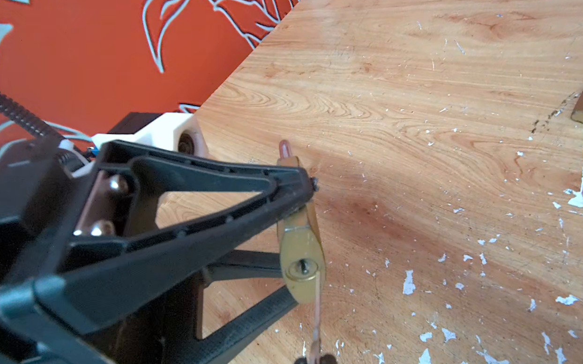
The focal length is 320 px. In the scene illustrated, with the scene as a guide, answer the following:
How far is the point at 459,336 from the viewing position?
8.26 inches

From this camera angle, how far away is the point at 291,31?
62.6 cm

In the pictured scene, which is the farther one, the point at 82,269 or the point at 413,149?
the point at 413,149

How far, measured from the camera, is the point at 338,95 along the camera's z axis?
0.439 m

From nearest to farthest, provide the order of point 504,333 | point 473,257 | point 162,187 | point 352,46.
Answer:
point 162,187 < point 504,333 < point 473,257 < point 352,46

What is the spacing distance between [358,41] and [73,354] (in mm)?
504

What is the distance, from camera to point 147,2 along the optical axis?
1.830ft

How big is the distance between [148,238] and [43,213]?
0.106 ft

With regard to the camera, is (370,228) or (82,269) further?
(370,228)

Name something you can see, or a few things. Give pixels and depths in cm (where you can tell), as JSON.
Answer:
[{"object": "thin key", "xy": [317, 324]}, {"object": "brass padlock", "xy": [301, 255], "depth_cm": 11.9}]

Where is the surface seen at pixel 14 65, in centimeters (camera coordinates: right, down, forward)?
(-38.2, -15.1, 47.3)

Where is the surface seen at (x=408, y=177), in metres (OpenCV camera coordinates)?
(0.118, -0.004, 0.307)

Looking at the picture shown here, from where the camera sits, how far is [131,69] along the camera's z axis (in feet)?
1.863

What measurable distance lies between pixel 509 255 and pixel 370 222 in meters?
0.115

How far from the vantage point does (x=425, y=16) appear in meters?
0.457

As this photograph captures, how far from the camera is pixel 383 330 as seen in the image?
23.6cm

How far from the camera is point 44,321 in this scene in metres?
0.085

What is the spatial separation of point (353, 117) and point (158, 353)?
0.328 metres
